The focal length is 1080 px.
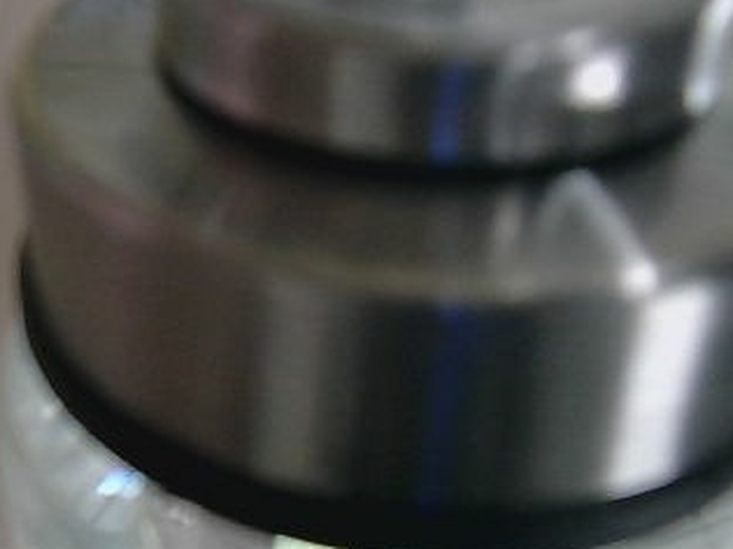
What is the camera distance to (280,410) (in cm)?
32.5

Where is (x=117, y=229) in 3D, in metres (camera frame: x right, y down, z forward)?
(-0.078, -0.014, 0.333)

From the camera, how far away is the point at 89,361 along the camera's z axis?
344 mm

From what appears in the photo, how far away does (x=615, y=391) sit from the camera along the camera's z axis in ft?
1.208

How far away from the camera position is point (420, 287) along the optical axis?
0.325 metres

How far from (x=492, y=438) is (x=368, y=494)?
0.142ft

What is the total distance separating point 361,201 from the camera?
1.144 ft

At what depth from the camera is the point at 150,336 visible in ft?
1.082

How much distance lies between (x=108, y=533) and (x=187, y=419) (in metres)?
0.043

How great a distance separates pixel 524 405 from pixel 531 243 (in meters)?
0.053

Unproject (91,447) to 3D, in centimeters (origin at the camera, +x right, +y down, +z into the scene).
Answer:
(-8.9, 5.6, 33.9)

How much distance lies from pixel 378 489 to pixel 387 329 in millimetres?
52

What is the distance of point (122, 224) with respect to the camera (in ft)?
1.091

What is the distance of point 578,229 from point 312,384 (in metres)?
0.110

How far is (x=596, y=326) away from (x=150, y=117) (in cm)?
16.6

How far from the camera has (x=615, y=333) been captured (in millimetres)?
360

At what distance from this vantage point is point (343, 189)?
353 millimetres

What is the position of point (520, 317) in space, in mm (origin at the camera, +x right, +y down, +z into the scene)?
(47, 13, 337)
